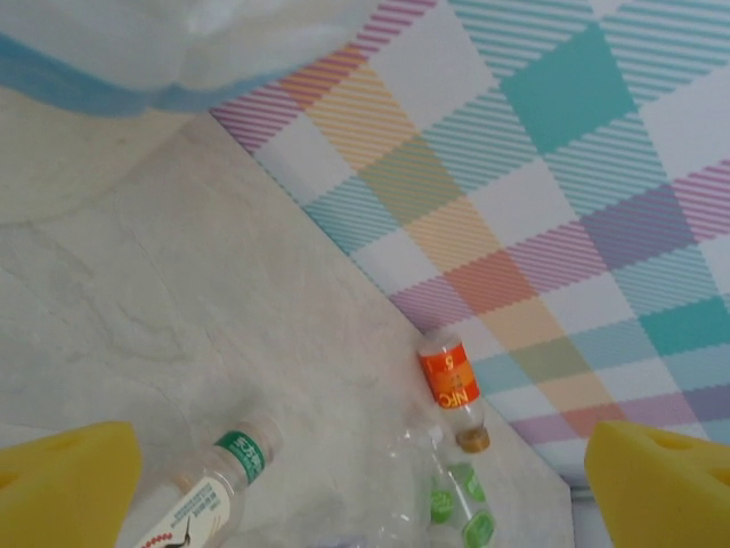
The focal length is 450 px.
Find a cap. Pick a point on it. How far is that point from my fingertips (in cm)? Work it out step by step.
Where the fingertips would meet: pixel (362, 445), depth ≈ 9.3 cm
Cap: pixel (472, 440), depth ≈ 59.5 cm
Ahead = object depth − fingertip depth = 59.5 − 9.3 = 50.2 cm
Right of the fingertips ≈ 15.2 cm
Down from the fingertips ≈ 18.4 cm
Total distance = √(ahead² + right² + down²) = √(50.2² + 15.2² + 18.4²) = 55.6 cm
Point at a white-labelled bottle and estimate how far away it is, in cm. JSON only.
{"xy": [194, 508], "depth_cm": 26.9}
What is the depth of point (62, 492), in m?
0.071
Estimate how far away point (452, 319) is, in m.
0.635
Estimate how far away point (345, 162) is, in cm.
50.0
